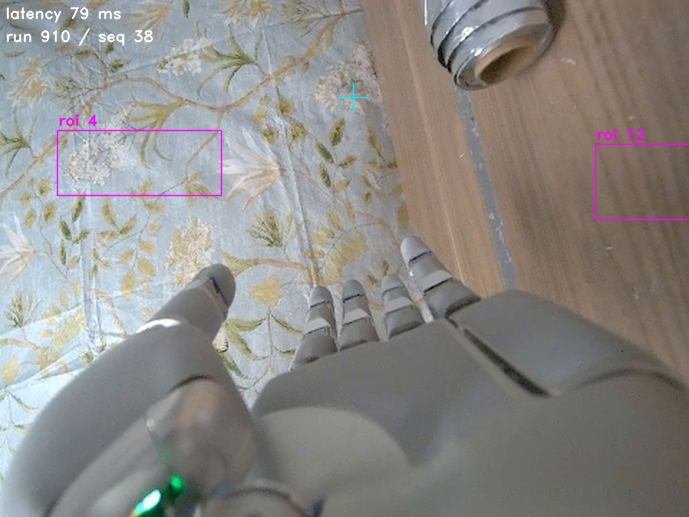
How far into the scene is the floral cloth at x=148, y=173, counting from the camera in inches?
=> 19.4 inches
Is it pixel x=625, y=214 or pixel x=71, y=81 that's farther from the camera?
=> pixel x=71, y=81
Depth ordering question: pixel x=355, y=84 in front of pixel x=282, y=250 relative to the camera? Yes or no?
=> no
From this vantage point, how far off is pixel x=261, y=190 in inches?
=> 19.4 inches
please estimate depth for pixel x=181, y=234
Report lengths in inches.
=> 18.4 inches
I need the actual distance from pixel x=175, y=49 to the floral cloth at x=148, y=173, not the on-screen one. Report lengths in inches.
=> 9.0 inches
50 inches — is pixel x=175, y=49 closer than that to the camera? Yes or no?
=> yes
